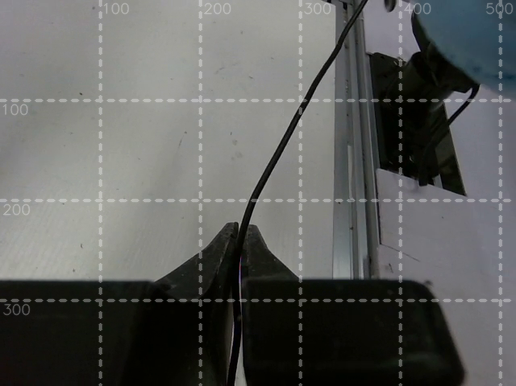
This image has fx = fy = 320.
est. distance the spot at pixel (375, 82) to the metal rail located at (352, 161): 5.7 in
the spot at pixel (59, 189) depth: 9.7 in
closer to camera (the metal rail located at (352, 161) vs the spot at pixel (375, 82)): the metal rail located at (352, 161)
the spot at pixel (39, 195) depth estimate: 9.5 in
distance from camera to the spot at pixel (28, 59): 11.8 in
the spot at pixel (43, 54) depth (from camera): 12.1 in
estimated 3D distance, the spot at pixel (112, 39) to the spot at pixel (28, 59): 3.4 in
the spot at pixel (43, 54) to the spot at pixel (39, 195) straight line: 6.3 in
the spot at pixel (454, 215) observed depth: 13.3 in
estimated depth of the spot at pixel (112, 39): 13.4 in
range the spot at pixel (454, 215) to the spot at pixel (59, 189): 15.1 in
